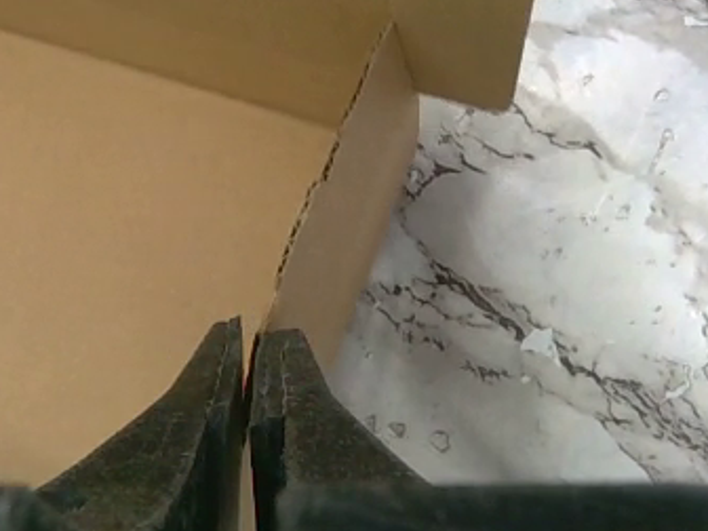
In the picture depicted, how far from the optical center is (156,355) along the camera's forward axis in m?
0.213

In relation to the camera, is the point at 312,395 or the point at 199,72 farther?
the point at 199,72

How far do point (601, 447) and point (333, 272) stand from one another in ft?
0.285

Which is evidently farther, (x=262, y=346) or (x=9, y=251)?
(x=9, y=251)

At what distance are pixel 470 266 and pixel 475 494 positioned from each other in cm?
19.3

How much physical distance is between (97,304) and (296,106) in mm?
75

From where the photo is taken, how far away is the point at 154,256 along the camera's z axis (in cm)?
22.0

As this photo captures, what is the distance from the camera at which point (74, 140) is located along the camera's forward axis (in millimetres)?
232

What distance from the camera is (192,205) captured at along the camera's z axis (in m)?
0.223

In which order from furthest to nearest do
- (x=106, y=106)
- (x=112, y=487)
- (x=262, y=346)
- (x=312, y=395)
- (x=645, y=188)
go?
1. (x=106, y=106)
2. (x=645, y=188)
3. (x=262, y=346)
4. (x=312, y=395)
5. (x=112, y=487)

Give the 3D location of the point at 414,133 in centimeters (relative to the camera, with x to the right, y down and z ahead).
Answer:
(1.5, -3.3, 20.9)

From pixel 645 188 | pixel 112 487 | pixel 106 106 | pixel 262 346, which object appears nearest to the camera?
pixel 112 487

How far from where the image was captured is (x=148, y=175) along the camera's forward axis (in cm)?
22.7

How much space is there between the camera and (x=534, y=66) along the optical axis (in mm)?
224

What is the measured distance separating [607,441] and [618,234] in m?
0.052

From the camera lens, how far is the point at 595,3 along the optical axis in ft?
0.722

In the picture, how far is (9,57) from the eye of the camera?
24.2 cm

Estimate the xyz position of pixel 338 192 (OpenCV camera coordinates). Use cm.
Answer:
(-0.3, -1.4, 15.6)

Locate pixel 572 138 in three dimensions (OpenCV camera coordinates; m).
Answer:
(0.057, -0.033, 0.220)

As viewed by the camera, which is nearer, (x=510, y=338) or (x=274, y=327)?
(x=274, y=327)

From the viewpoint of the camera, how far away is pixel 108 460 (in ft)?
0.280

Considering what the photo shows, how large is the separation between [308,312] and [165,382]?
0.062m

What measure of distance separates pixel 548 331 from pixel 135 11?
0.132 meters
